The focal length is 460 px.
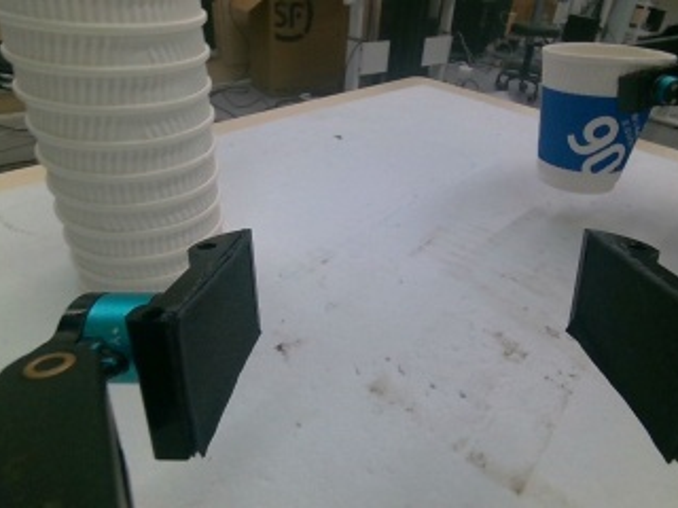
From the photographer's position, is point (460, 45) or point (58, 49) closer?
point (58, 49)

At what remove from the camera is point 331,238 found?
12.27 inches

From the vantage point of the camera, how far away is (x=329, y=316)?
0.816 feet

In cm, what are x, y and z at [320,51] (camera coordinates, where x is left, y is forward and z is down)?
(10.0, 267.3, -117.2)

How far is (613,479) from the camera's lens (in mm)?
176

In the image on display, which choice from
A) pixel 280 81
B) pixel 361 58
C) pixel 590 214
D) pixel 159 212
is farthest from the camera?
pixel 280 81

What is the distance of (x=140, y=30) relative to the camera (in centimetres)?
17.8

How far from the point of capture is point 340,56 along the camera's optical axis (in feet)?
8.975

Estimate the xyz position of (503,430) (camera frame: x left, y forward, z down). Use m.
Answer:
(-0.071, 0.193, 0.076)

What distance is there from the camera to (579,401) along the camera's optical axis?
0.208m

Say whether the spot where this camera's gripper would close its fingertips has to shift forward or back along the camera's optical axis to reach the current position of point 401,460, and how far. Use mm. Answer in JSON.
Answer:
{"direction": "forward", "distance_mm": 69}

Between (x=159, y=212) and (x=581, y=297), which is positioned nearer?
(x=581, y=297)

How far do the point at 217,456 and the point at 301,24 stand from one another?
2.720 meters

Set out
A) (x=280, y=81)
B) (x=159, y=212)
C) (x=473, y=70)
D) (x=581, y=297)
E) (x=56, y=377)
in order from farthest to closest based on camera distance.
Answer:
1. (x=473, y=70)
2. (x=280, y=81)
3. (x=159, y=212)
4. (x=581, y=297)
5. (x=56, y=377)

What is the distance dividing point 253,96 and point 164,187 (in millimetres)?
2648

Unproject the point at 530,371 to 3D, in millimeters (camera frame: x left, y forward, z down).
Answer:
(-95, 221, 58)

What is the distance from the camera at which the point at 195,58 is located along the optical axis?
203mm

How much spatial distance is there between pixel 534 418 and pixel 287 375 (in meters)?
0.114

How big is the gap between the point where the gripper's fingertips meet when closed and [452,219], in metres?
0.243

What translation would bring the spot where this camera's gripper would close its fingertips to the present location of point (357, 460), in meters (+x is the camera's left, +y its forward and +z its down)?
(0.011, 0.068, 0.074)

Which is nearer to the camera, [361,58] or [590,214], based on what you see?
[590,214]

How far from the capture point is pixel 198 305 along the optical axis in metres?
0.079

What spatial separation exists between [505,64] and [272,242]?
3787 millimetres

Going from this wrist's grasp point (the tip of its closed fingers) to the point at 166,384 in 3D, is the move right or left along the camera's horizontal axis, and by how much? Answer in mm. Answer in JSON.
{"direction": "left", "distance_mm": 46}

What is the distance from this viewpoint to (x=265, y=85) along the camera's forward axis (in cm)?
272.0

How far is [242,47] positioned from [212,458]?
295.3cm

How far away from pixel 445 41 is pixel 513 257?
8.745ft
